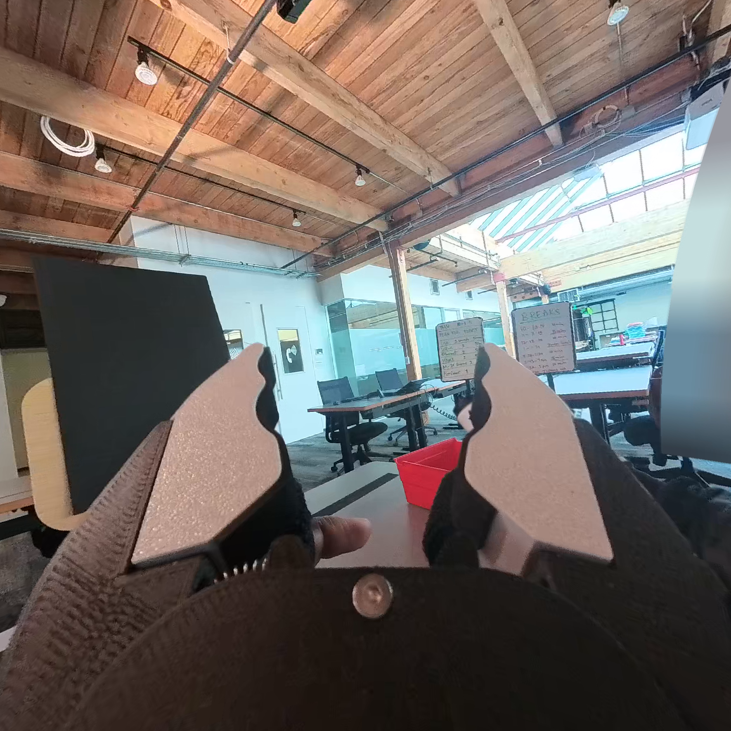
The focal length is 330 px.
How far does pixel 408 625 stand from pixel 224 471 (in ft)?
0.159

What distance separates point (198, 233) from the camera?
193.34 inches

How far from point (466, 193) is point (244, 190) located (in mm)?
2897

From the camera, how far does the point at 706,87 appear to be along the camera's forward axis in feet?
8.314

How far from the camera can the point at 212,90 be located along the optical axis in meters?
2.258

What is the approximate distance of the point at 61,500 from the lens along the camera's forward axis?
494 mm

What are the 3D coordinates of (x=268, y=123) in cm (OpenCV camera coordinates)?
(-91.0, -229.5, 321.0)

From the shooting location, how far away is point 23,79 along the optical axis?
2.341 metres

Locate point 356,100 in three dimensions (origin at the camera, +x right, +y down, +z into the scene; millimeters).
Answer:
(-68, -2405, 3037)

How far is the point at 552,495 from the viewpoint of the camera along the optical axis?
66mm

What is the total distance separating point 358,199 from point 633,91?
318.3 centimetres

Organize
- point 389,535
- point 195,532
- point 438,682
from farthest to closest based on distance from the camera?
point 389,535 > point 195,532 > point 438,682

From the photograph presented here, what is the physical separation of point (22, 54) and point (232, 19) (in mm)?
1507

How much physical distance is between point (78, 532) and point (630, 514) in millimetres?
104

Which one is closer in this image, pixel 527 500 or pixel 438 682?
pixel 438 682

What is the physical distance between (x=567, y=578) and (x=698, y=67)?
4.867 m

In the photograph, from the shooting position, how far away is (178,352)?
68.1cm

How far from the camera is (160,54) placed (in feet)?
8.054

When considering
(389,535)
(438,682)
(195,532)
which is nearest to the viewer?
(438,682)

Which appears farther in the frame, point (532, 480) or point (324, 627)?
point (532, 480)

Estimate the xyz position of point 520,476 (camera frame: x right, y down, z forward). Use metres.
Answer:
(0.034, 0.024, 0.070)

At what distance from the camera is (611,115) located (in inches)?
132.34

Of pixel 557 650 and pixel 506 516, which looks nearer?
pixel 557 650
